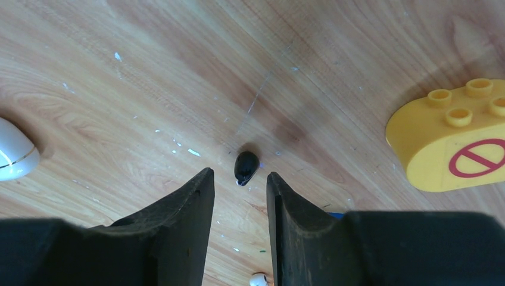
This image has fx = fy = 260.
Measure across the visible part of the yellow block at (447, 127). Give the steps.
Actual span ~ 5.0 cm
Opposite edges: (441, 89), (458, 188)
Span in the image = sqrt((458 - 441)**2 + (188 - 89)**2) = 100 px
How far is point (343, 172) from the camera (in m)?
0.17
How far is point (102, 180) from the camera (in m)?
0.19
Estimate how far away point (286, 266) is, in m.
0.07
